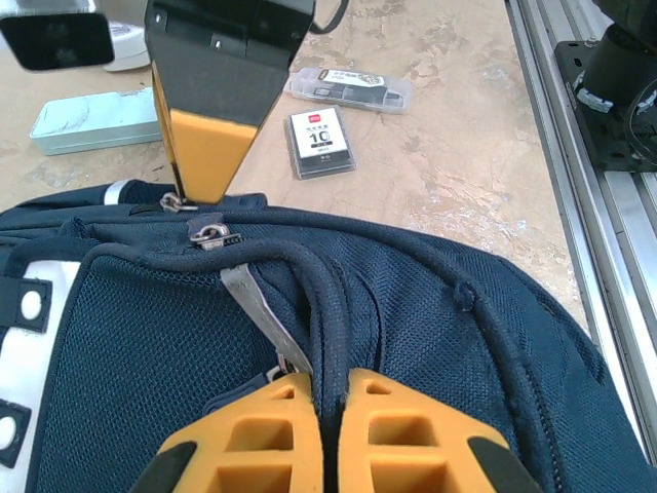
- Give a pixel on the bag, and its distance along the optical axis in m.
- (326, 308), 0.08 m
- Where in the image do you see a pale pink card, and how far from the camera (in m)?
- no pale pink card in view
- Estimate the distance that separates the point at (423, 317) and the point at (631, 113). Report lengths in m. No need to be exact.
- roughly 0.39 m
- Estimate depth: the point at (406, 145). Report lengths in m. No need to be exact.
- roughly 0.39 m
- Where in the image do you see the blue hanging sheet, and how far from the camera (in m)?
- no blue hanging sheet visible
